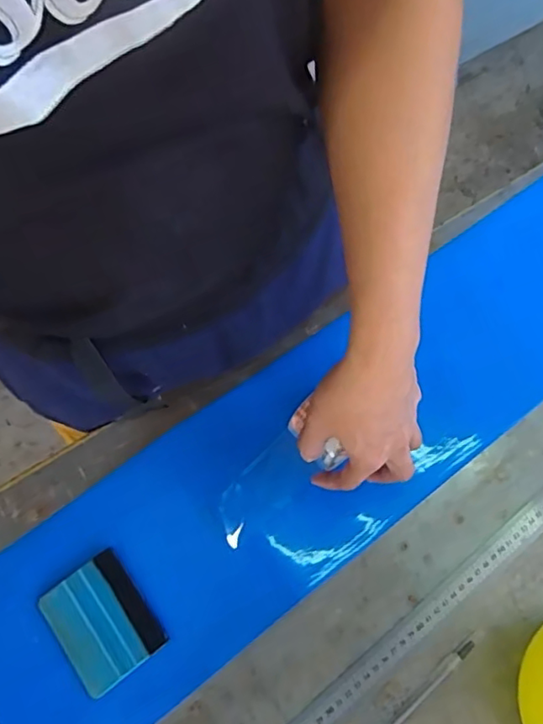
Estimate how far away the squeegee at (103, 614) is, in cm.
49.6
